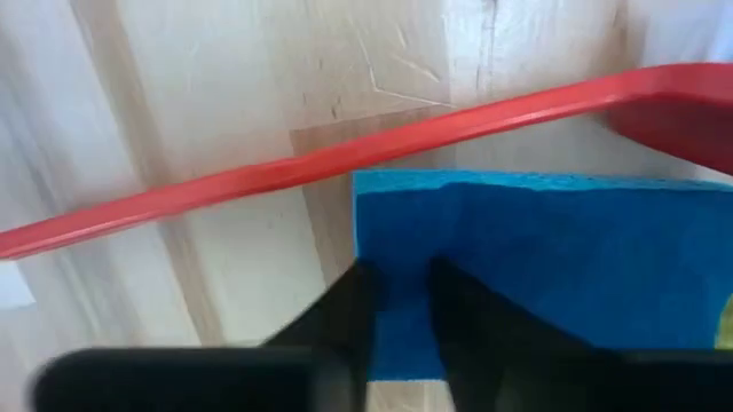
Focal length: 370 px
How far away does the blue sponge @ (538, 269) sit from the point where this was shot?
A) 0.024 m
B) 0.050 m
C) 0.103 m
C
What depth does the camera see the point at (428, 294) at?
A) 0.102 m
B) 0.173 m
A
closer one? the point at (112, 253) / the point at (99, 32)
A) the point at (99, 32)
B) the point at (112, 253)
A
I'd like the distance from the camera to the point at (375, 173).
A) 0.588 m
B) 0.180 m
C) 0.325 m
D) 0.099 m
D
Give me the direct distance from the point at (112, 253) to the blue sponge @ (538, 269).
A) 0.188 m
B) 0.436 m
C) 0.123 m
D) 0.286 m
C
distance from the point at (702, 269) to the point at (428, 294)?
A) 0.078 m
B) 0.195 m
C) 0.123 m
A
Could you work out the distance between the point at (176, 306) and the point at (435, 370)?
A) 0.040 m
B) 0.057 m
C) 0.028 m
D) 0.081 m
D
